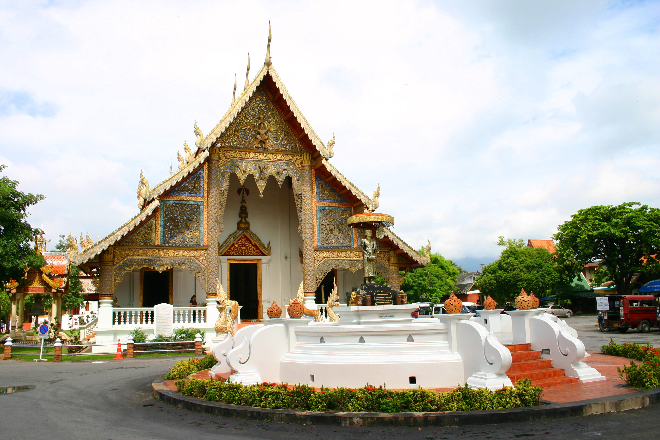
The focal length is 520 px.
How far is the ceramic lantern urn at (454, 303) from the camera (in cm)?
692.2
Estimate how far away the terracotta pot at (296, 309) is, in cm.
761.3
